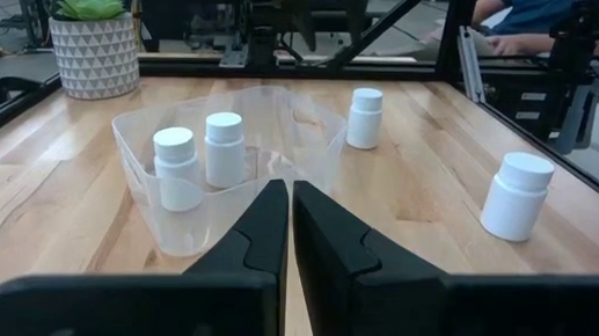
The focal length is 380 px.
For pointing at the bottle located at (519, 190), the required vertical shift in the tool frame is down.
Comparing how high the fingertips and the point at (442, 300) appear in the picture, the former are higher.
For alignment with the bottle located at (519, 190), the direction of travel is right.
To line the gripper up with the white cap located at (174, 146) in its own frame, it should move 8.0 cm left and 6.6 cm down.
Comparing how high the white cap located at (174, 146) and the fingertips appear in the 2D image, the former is higher.
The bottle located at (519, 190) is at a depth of 31.2 cm.
